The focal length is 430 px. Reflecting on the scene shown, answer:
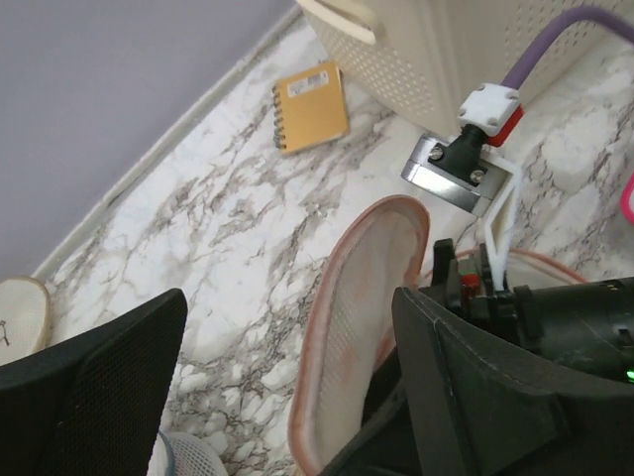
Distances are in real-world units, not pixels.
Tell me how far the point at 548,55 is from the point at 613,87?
0.253 ft

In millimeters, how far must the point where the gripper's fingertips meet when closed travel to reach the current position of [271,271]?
299

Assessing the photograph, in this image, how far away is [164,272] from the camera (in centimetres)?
50.3

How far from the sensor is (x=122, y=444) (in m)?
0.096

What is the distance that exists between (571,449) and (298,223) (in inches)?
15.87

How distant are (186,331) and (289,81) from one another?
1.025 ft

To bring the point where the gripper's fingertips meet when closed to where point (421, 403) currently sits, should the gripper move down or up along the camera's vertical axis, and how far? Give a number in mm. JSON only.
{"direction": "down", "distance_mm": 24}

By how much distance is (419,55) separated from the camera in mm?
312

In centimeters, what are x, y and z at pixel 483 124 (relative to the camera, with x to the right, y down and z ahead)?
(6.6, -4.5, 17.0)

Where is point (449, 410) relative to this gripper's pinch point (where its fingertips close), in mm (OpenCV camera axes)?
(38, 17, -56)

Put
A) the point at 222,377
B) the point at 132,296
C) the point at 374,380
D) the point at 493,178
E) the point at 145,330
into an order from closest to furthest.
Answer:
1. the point at 145,330
2. the point at 493,178
3. the point at 374,380
4. the point at 222,377
5. the point at 132,296

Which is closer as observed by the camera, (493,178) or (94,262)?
(493,178)

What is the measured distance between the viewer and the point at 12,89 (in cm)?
45.7

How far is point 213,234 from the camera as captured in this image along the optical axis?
0.494 meters

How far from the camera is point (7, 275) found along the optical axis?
590 mm

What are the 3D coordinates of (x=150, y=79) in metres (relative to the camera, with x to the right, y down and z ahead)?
(-0.212, -0.200, 0.540)

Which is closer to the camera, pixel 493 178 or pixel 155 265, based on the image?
pixel 493 178

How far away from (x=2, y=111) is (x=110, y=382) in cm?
50.9

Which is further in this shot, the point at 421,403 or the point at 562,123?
the point at 562,123

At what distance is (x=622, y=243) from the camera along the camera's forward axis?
0.331 m

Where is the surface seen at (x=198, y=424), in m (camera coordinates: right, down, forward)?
(-0.117, 0.184, 0.417)

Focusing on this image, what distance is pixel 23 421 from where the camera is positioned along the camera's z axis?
6.2cm

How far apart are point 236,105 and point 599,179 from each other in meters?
0.411

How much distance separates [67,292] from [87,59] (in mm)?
292

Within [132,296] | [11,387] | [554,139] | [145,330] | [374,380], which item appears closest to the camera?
[11,387]

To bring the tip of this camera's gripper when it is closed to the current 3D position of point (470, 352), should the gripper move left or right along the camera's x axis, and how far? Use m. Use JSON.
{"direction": "right", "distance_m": 0.041}

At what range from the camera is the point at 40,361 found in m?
0.082
